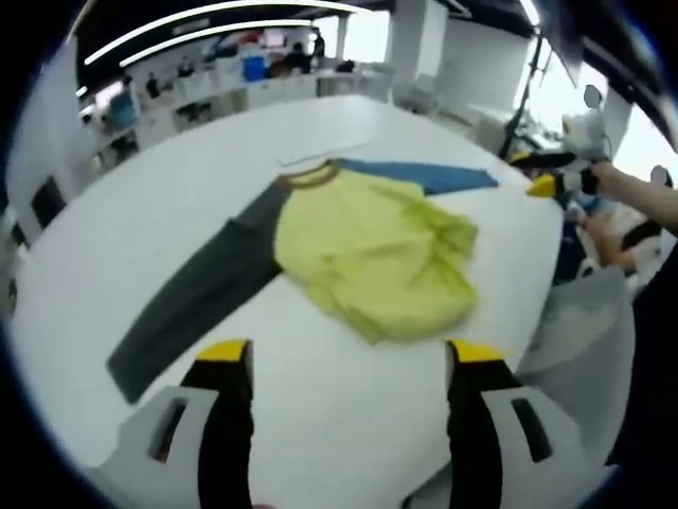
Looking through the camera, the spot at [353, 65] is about two hundred thirty-three centimetres away.
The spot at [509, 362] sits twenty-two centimetres from the camera.
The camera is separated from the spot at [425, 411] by eighteen centimetres.
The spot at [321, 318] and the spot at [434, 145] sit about sixty-five centimetres from each other.
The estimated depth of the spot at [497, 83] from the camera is two hundred seventy-six centimetres.
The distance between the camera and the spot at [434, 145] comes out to sixty-four centimetres.
